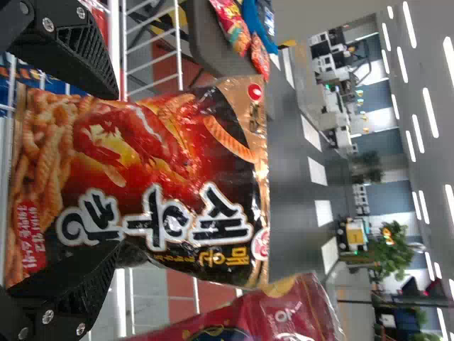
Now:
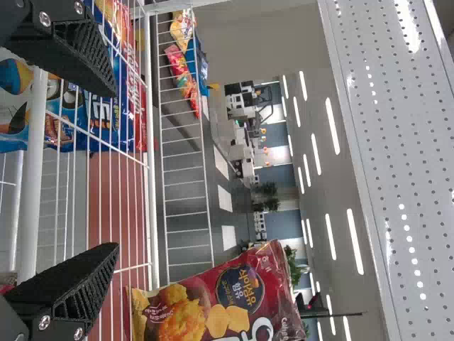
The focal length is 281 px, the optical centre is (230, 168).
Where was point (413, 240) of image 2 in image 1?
out of view
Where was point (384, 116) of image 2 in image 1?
out of view
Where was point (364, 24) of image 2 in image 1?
out of view
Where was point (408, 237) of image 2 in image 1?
out of view
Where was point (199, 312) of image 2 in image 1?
out of view
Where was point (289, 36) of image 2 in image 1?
out of view
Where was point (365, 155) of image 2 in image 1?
out of view
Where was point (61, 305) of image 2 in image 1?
on the gripper
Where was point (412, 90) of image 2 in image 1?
out of view
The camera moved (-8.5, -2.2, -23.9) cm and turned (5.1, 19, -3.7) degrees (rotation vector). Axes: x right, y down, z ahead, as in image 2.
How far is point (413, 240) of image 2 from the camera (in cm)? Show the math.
Same point in image 1: out of view, so can't triangulate
Depth ≈ 38.7 cm
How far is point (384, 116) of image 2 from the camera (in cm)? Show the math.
Same point in image 1: out of view, so can't triangulate
Depth ≈ 41.6 cm
